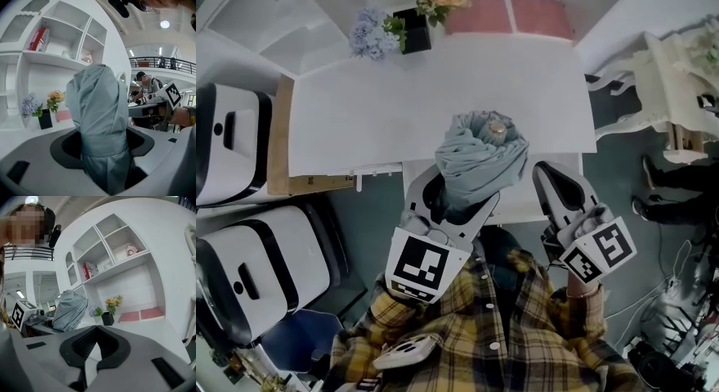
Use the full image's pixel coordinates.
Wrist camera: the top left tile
If I'm looking through this camera, how far away is the umbrella at (96, 110), in centimetres?
7.7
Depth of the spot at (109, 104) from the viewer, in centimetres?
8.0
distance from camera to the spot at (122, 137), in centimetres?
7.6
Compute the depth of the spot at (116, 112) in camera coordinates. [centimetres]
7.8
Tell me how much more distant the spot at (63, 119) is than the spot at (83, 124). [centimetres]
39.3
Which is farther away in this picture, the spot at (88, 69) or the spot at (77, 61)?
spot at (77, 61)
In the actual world, the spot at (88, 69) is how far from the umbrella at (96, 110), in centimetres?
6.6
